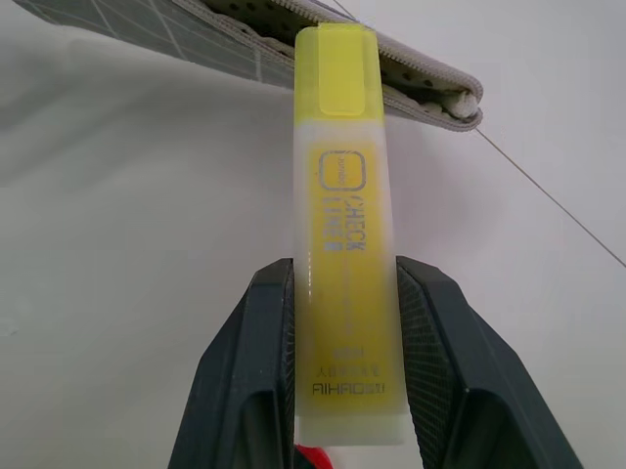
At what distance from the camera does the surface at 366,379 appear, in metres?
0.081 m

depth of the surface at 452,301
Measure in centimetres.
7.0 cm

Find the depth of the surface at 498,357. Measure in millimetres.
61 mm

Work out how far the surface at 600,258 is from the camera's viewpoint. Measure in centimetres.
24.0 cm

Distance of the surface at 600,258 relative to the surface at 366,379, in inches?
9.2 in

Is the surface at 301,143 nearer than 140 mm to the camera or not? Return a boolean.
true

